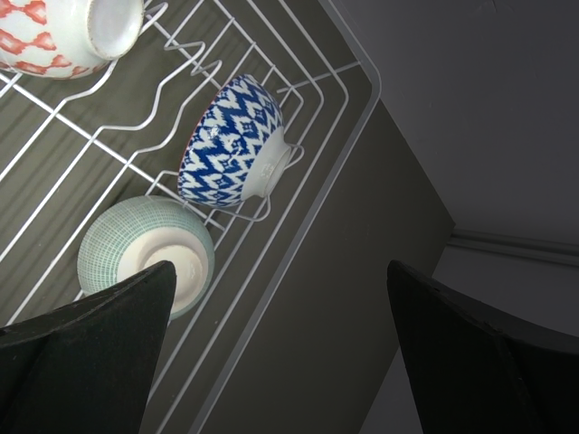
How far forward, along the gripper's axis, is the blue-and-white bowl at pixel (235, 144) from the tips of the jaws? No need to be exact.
Looking down the gripper's axis, the fingertips are behind the blue-and-white bowl at pixel (235, 144) by 120 mm.

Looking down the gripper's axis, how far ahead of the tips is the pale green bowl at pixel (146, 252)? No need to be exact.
Along the tool axis, the pale green bowl at pixel (146, 252) sits beyond the tool tip by 68 mm.

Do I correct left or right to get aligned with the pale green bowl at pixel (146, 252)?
With the gripper as reference, the pale green bowl at pixel (146, 252) sits to the left.

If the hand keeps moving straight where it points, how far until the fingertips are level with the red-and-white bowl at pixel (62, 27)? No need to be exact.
To be level with the red-and-white bowl at pixel (62, 27), the gripper must still advance 120 mm.

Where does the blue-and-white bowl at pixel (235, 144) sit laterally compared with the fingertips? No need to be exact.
The sideways correction needed to align the end effector with the blue-and-white bowl at pixel (235, 144) is 34 mm left.

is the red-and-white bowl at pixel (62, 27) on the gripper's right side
no

